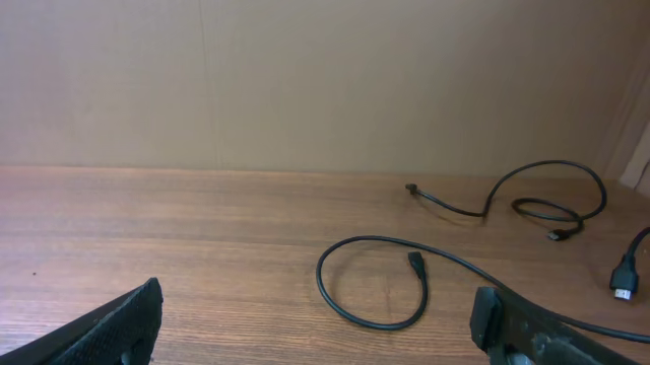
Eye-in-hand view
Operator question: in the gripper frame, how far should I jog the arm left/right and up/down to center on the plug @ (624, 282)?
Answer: right 32.7 centimeters and down 17.6 centimeters
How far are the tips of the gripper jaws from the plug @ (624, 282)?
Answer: 42.6 centimeters
